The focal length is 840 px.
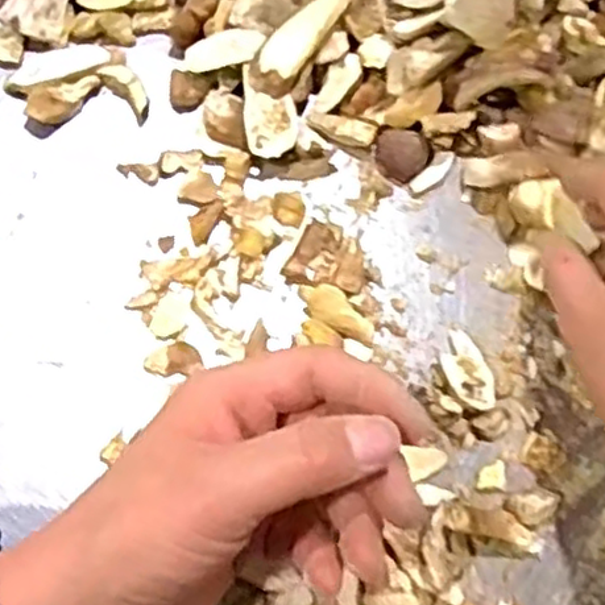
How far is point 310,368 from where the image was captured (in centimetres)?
29.0

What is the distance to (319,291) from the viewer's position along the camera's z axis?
14.63 inches

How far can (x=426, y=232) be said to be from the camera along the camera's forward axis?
398mm

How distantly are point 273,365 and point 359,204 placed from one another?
0.13 metres

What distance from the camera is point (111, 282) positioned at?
0.36 metres

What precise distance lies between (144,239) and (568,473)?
0.20 meters

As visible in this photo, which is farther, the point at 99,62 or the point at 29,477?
the point at 99,62

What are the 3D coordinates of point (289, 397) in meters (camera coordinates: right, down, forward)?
(-0.005, 0.031, 0.289)

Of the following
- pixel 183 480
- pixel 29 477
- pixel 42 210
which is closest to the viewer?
pixel 183 480

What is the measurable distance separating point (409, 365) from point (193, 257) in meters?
0.10

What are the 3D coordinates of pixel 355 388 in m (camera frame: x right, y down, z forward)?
(0.016, 0.027, 0.286)

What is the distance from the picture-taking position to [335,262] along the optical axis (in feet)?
1.24

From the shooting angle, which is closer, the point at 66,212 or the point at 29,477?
the point at 29,477

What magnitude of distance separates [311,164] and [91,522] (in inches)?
7.87

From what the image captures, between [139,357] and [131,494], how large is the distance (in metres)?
0.10

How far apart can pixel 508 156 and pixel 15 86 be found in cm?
23.2

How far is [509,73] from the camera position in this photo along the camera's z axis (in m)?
0.38

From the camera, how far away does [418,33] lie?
1.273 ft

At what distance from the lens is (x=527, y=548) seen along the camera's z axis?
1.168 feet

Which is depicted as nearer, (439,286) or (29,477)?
(29,477)

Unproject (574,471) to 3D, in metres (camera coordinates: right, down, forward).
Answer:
(0.110, 0.067, 0.374)

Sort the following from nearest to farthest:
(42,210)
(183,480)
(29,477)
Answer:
(183,480) < (29,477) < (42,210)

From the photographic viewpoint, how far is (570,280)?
1.144ft
